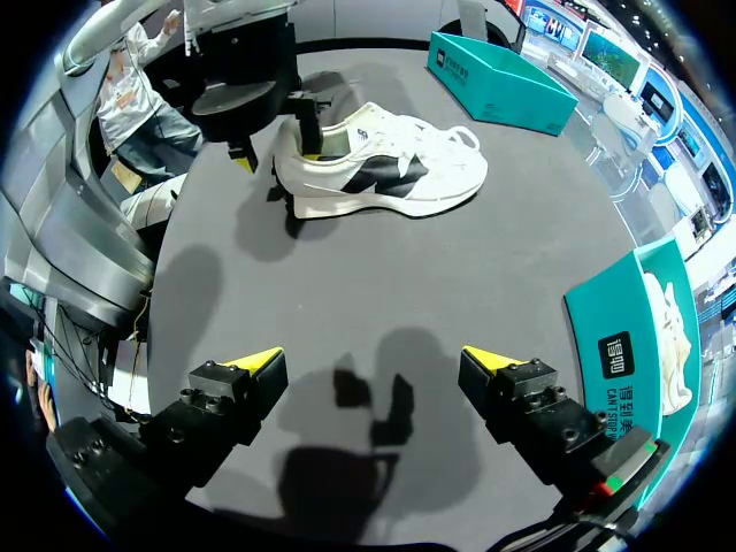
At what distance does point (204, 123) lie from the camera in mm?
123

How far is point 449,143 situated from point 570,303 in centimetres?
27.9

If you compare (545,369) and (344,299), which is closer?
(545,369)

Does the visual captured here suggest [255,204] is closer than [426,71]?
Yes

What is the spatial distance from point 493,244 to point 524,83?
39.1 centimetres

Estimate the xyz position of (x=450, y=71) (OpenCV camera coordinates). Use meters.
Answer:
(0.201, -0.503, 0.465)

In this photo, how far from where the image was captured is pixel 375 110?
0.253 m

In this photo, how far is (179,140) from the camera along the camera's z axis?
827 millimetres

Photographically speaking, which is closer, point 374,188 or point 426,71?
point 374,188

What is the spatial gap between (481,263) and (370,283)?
14.4 cm

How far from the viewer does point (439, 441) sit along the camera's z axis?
0.203m

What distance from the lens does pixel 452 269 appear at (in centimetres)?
28.8

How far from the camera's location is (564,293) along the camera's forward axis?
0.274m

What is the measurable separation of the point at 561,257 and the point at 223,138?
0.448 metres

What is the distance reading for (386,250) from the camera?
298 millimetres

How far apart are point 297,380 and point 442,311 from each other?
17.7 centimetres

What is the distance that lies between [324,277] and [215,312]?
15.0cm

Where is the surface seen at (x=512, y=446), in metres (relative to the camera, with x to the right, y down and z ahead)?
(0.164, 0.215, 0.192)

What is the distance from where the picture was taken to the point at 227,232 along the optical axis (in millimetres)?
305

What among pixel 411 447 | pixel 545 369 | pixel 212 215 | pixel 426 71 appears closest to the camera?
pixel 545 369

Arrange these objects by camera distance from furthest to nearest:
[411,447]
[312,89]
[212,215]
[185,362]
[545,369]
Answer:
[312,89] → [212,215] → [185,362] → [411,447] → [545,369]

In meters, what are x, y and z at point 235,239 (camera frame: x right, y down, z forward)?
(-0.192, -0.035, 0.300)

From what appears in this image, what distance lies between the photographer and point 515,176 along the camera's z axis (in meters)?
0.369
